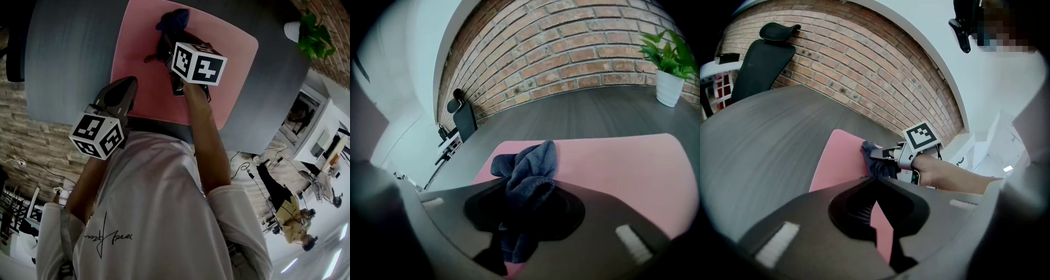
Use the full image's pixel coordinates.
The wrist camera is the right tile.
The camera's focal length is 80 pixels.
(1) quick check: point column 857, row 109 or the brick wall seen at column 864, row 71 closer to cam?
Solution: brick wall seen at column 864, row 71
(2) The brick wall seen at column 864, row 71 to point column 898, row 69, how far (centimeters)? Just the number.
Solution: 23.3
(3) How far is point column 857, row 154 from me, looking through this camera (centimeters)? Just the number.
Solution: 26.5
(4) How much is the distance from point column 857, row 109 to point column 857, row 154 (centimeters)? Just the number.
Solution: 42.3
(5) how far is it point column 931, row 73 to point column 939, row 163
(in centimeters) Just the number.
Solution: 73.8
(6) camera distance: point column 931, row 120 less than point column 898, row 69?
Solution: no
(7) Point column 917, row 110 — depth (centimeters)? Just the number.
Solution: 66.3
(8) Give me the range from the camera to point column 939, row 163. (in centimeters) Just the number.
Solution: 14.1
